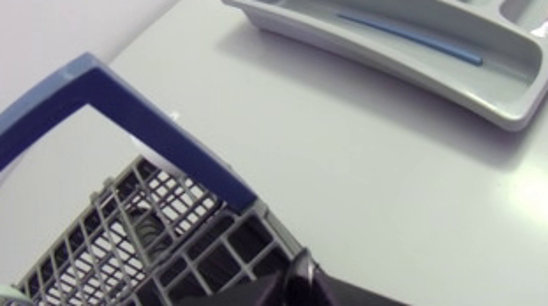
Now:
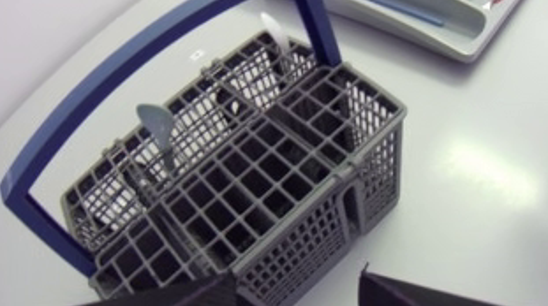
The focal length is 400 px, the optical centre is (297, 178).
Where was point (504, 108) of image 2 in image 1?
out of view
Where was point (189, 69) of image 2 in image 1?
hidden
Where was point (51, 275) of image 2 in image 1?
out of view
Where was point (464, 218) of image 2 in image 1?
out of view
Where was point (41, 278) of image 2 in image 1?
out of view
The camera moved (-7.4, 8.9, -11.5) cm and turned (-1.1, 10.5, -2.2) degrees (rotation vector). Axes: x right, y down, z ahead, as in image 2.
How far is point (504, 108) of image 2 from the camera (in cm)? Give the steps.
Match in image 1: out of view, so can't triangulate
Depth by eye ≈ 36.8 cm
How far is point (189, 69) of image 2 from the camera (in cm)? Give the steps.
Match in image 1: hidden, so can't triangulate
Depth by eye ≈ 49.8 cm
